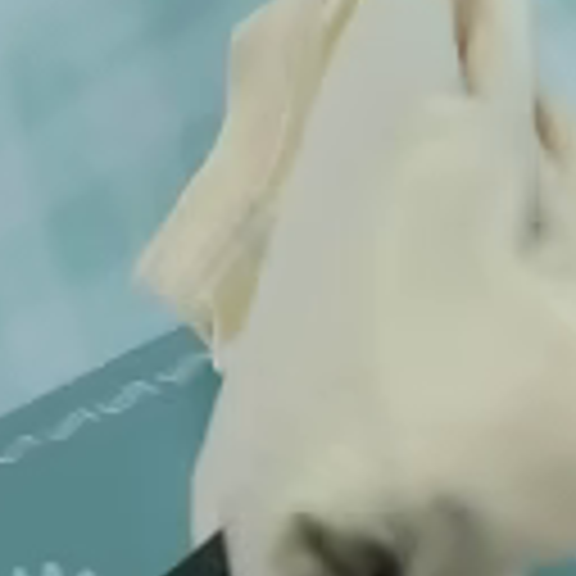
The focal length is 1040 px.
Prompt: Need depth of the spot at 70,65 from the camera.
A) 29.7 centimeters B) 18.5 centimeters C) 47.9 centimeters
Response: C

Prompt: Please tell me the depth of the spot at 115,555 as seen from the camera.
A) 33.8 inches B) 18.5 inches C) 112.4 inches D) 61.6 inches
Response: B

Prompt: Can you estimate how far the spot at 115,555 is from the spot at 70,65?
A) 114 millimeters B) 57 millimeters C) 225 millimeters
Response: C

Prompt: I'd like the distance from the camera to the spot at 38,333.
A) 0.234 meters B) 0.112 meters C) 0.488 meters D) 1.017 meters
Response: C

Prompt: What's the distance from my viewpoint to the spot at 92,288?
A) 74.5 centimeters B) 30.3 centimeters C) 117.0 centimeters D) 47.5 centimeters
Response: D

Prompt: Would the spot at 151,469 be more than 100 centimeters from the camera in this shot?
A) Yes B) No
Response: B

